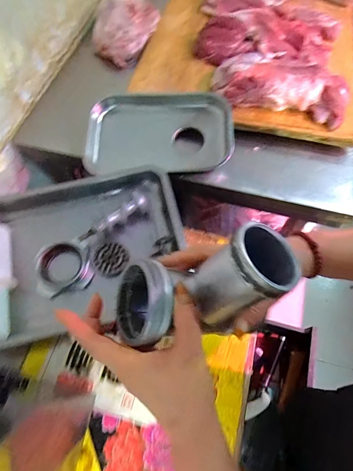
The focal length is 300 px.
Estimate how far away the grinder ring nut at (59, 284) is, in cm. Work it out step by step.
Opposite edges: (35, 270), (93, 270)
Actual span ≈ 10.9 cm
Span in the image = 93 − 35 = 58 px
Distance from the camera = focal length × actual span ÷ span in the image = 300 × 10.9 ÷ 58 = 56.4 cm
